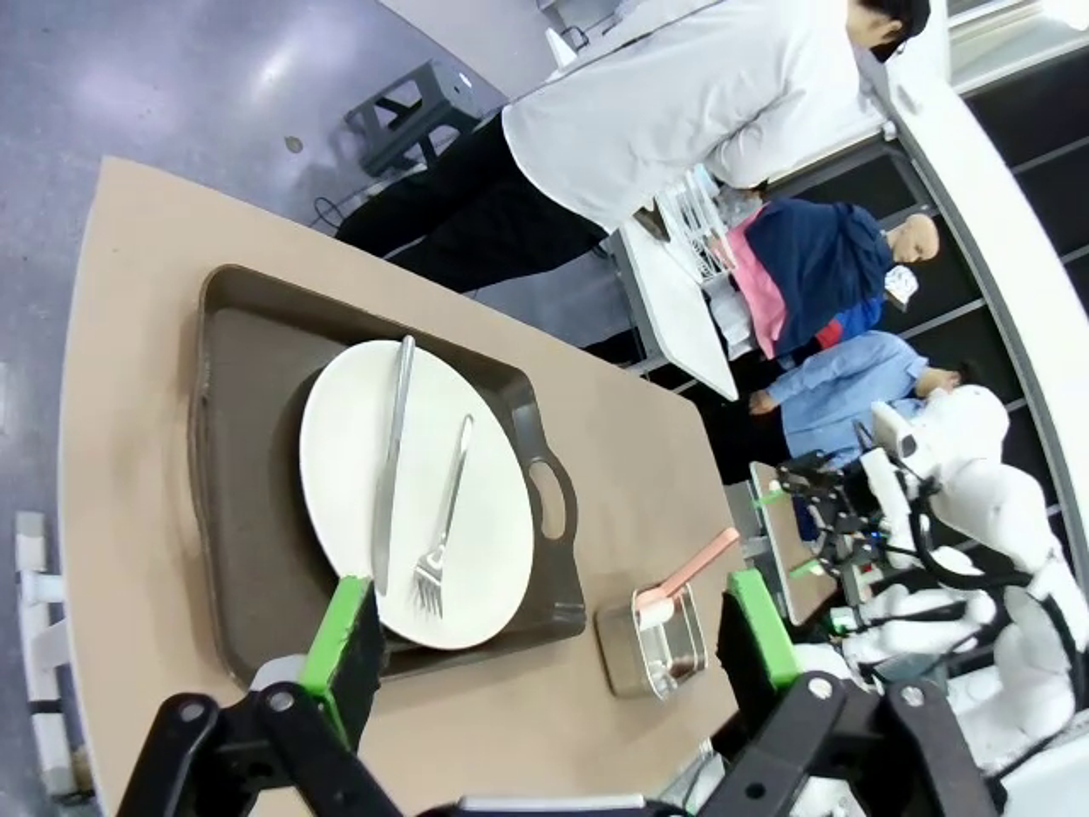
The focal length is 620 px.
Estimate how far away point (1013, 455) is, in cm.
351.0
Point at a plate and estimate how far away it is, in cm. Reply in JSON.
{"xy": [344, 465], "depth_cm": 42.9}
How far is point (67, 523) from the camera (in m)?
0.260
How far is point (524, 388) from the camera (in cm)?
66.6
